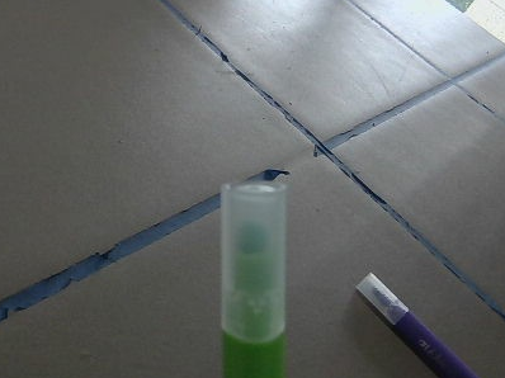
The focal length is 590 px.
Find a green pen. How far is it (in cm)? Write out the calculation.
Position in the image: (253, 207)
Endpoints: (222, 308), (283, 308)
Span in pixels = 283 − 222 = 61 px
True span ≈ 1.5 cm
Depth = focal length × true span / span in pixels = 590 × 1.5 / 61 = 14.5 cm
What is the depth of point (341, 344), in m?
0.38
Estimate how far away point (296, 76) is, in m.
0.64
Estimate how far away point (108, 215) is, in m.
0.37
